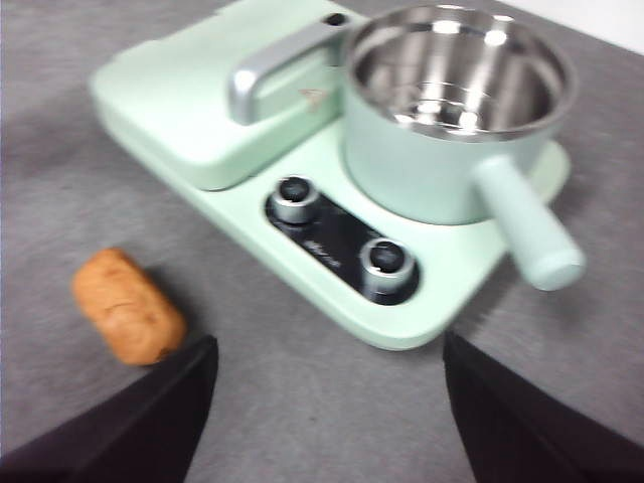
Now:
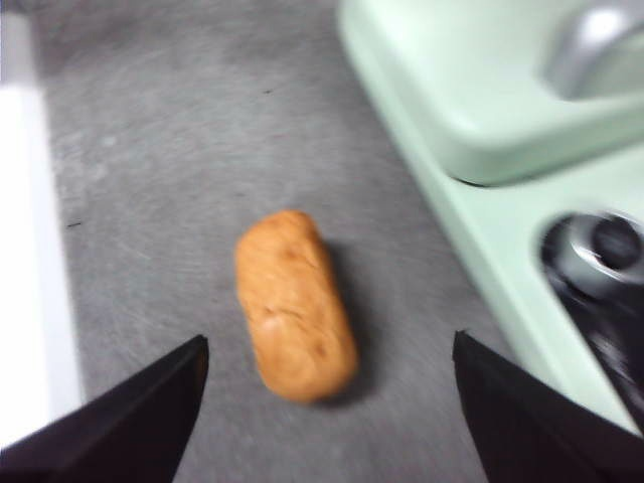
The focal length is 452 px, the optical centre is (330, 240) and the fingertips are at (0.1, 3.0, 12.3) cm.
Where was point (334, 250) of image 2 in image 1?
[152, 271]
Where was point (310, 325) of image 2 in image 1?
[137, 306]
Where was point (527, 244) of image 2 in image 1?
[258, 211]
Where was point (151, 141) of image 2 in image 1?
out of view
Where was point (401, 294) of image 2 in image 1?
[209, 280]
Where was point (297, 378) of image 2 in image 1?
[141, 343]
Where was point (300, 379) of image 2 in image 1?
[144, 342]
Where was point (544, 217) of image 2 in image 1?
[264, 194]
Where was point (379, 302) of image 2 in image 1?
[195, 290]
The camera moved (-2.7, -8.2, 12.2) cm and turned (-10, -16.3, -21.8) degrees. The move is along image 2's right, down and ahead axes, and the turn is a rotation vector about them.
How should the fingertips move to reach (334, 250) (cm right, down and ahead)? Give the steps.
Same point in image 1: (152, 271)
Lens distortion: small
Without the rotation = (152, 271) rotated by (10, 16.3, 21.8) degrees = (301, 152)
Shift in y = 152 - 250 = -98 px
Pixels from centre = 152 - 240 = -88 px
Depth = (focal length * move down - pixels from centre * move ahead) / shift = (452 * (-8.2) - (-88) * 12.2) / (-98) = (-3706.4 - (-1073.6)) / (-98) = -2632.8 / (-98) = 26.9 cm
Right of the camera = (x - centre x) * depth / focal length = (334 - 330) * 26.9 / 452 = 0.2 cm
Down from the camera = (y - centre y) * depth / focal length = (250 - 240) * 26.9 / 452 = 0.6 cm
Offset = (right, down, depth) - fingertips = (0.2, 0.6, 26.9) - (0.1, 3.0, 12.3) = (0.1, -2.4, 14.6) cm
If I closed now, would that point be between the fingertips? no
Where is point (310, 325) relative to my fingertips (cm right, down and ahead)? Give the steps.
Same point in image 1: (137, 306)
Lens distortion: small
Without the rotation = (137, 306) rotated by (10, 16.3, 21.8) degrees = (278, 179)
Shift in y = 179 - 325 = -146 px
Pixels from centre = 179 - 240 = -61 px
Depth = (focal length * move down - pixels from centre * move ahead) / shift = (452 * (-8.2) - (-61) * 12.2) / (-146) = (-3706.4 - (-744.2)) / (-146) = -2962.2 / (-146) = 20.3 cm
Right of the camera = (x - centre x) * depth / focal length = (310 - 330) * 20.3 / 452 = -0.9 cm
Down from the camera = (y - centre y) * depth / focal length = (325 - 240) * 20.3 / 452 = 3.8 cm
Offset = (right, down, depth) - fingertips = (-0.9, 3.8, 20.3) - (0.1, 3.0, 12.3) = (-1.0, 0.8, 8.0) cm
If I closed now, would that point be between the fingertips? no
